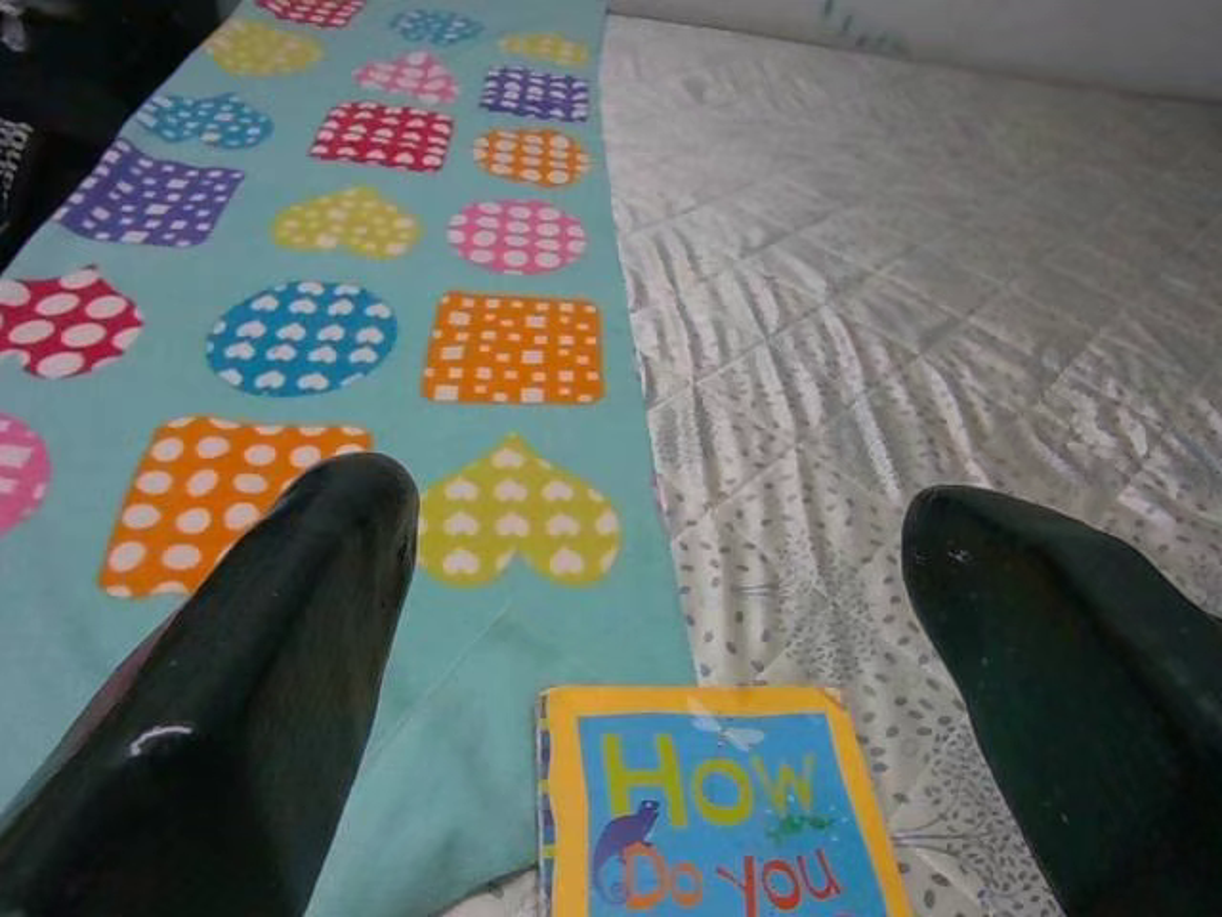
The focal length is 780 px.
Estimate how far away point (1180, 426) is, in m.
0.641
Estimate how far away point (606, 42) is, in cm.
108.2
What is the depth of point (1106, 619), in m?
0.065
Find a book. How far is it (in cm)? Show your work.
Pixel: (694, 801)
Edge pixels: (539, 801), (875, 801)
Size in the image = 875 - 539 = 336 px
True size ≈ 15.9 cm
Distance from the camera = focal length * true size / size in the image = 780 * 15.9 / 336 = 36.9 cm
